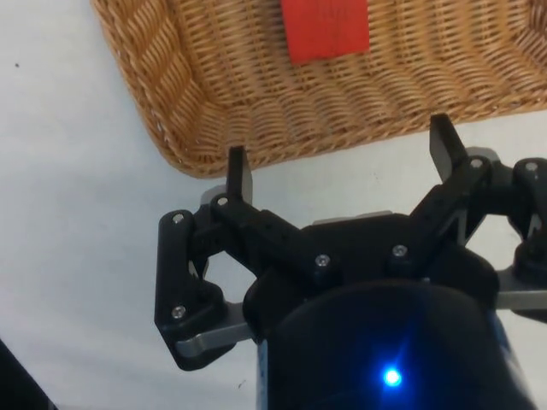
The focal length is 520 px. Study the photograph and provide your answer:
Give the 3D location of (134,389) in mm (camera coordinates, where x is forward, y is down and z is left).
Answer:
(617, 206, 166)

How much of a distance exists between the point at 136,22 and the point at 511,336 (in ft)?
1.60

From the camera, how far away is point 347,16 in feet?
1.00

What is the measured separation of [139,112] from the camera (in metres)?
0.34

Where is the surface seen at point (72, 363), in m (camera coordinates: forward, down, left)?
(0.591, 0.168, 0.229)

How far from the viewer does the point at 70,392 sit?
2.037 feet

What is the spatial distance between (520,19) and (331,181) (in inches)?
7.26

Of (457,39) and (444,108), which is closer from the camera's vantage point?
(444,108)

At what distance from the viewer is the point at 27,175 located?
1.466ft

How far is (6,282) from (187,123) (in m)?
0.28

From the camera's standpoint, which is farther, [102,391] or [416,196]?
[102,391]

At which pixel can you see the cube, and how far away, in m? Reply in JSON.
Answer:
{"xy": [326, 27], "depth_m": 0.309}

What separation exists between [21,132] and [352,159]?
27.1cm

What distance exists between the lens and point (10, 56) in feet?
1.27

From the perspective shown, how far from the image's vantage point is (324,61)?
1.238 ft

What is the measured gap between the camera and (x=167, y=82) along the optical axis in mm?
356

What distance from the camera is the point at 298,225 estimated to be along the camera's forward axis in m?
0.48

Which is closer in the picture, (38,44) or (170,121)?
(170,121)
